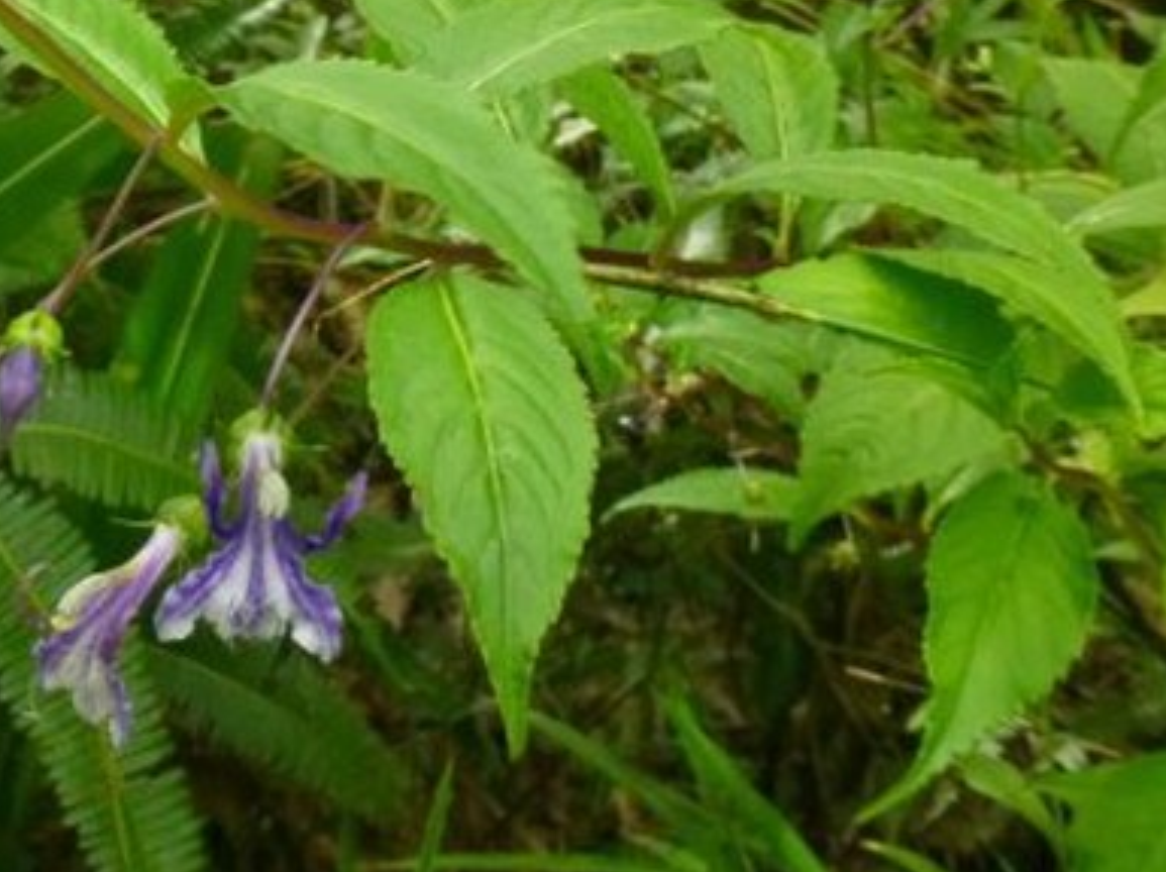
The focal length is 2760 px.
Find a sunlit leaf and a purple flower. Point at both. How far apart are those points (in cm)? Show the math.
Sunlit leaf: pixel (486, 455), depth ~ 40.4 cm
Purple flower: pixel (258, 561), depth ~ 43.2 cm
Offset across the image ~ 3.8 cm
Depth offset = 43.2 - 40.4 = 2.8 cm
Straight-line distance = sqrt(offset across the image**2 + depth offset**2) = sqrt(3.8**2 + 2.8**2) = 4.7 cm
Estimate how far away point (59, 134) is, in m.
0.59
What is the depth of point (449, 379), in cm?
41.6
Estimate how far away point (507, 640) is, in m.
0.38
